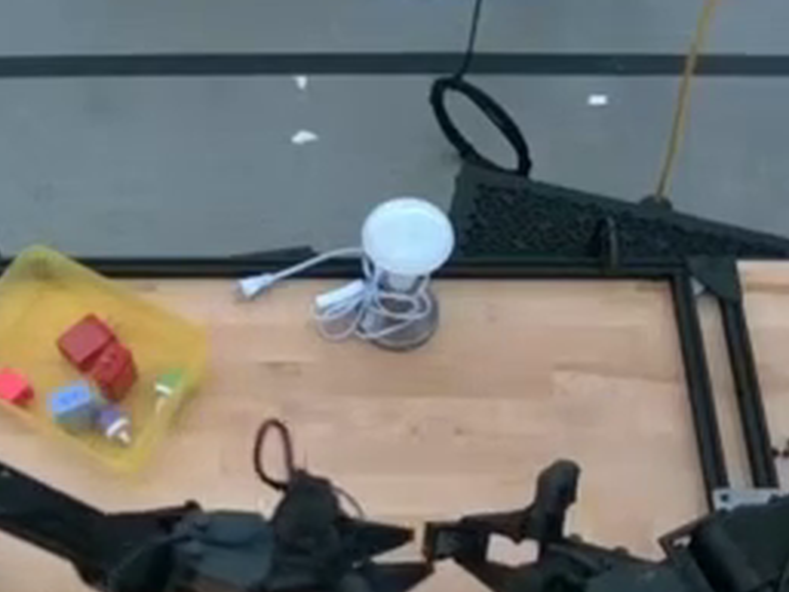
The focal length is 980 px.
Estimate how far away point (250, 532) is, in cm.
74.8
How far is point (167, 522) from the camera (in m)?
0.835
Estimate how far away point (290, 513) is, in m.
0.818
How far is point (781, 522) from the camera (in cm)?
74.1
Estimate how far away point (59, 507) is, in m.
0.755
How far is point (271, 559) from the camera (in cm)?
80.9
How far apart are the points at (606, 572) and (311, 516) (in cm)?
24.0
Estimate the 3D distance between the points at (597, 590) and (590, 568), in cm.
1.9
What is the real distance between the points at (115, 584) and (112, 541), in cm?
3.7
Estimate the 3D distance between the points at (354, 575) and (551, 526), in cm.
17.5
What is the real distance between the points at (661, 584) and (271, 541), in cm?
31.2
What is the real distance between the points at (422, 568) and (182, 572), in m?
0.206
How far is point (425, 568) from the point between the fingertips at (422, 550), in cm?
3.2
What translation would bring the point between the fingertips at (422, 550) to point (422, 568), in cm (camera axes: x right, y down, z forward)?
-0.4, 1.1, -3.2
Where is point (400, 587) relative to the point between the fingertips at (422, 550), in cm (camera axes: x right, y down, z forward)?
-2.3, 2.6, -3.6
